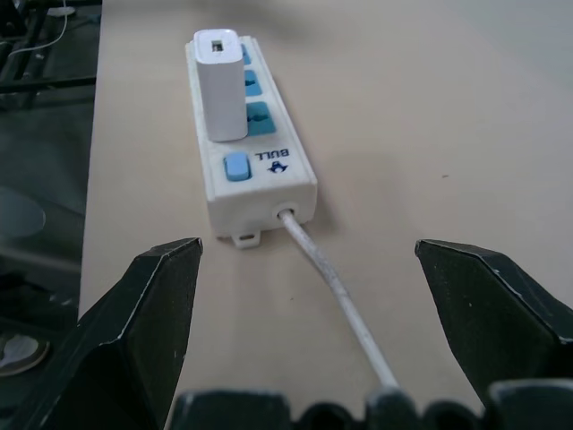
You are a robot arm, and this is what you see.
depth of pixel x=302, y=260 (inches): 7.9
camera depth of pixel x=385, y=196 (inches): 8.9
closest between pixel x=234, y=144 and pixel x=487, y=295: pixel x=487, y=295
spatial distance pixel x=487, y=295 to pixel x=131, y=292 (inches): 2.7
lens-to-pixel x=462, y=262 distance (inches): 3.2
camera-to-pixel x=131, y=292 distance (inches): 2.5
camera depth of pixel x=476, y=256 (inches): 3.0
